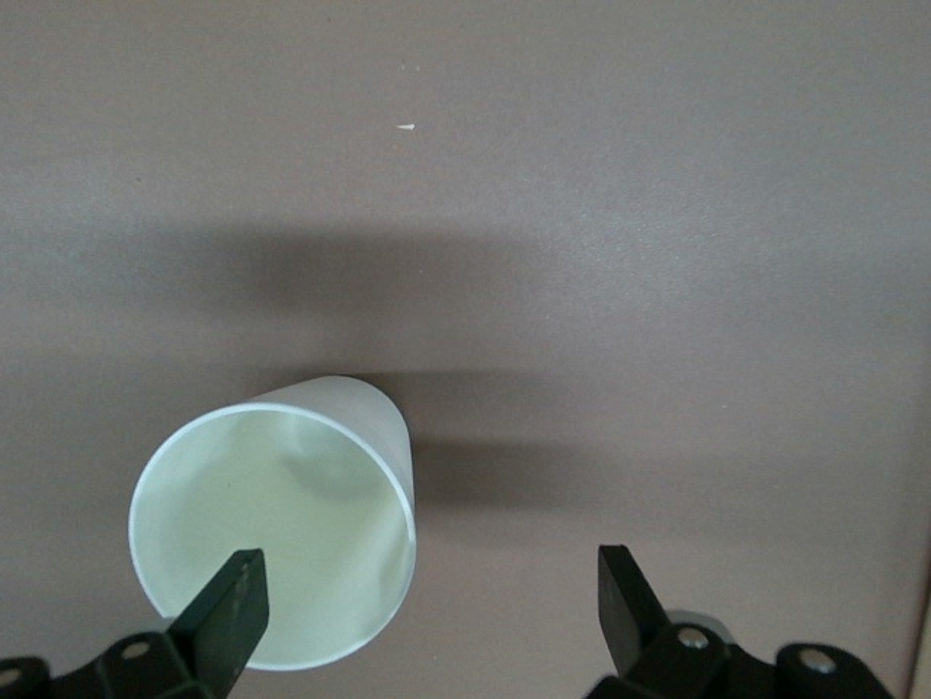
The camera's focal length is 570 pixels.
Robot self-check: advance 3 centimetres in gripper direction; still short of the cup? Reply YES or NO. YES
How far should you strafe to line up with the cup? Left by 5.8 centimetres
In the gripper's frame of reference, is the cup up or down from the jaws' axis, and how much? Up by 0.4 centimetres
